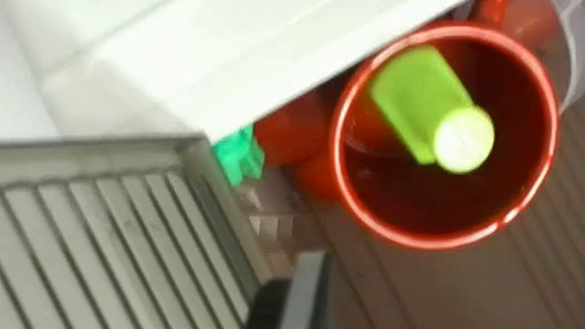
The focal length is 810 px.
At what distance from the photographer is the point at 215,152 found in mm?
300

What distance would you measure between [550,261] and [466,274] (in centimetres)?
5.6

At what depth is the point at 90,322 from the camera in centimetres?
21.1

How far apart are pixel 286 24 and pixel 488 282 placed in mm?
296

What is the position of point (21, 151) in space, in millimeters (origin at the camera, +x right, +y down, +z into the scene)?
(-68, -3, 219)

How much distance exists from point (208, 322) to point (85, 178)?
0.185ft

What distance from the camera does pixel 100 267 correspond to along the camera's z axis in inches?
8.88

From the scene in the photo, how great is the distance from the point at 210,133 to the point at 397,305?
0.28 metres

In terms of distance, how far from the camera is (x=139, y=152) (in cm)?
26.4

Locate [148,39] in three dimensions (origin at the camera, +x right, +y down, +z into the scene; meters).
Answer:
(-0.050, -0.044, 0.299)

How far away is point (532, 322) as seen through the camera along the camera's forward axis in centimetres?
51.3

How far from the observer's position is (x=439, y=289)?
0.53 metres

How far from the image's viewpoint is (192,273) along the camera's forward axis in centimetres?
25.7

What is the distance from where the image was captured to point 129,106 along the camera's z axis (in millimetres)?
300

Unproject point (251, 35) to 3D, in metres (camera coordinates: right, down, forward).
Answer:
(-0.014, -0.045, 0.291)

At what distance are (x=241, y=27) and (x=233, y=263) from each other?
3.27 inches

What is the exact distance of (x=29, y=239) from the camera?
0.690ft
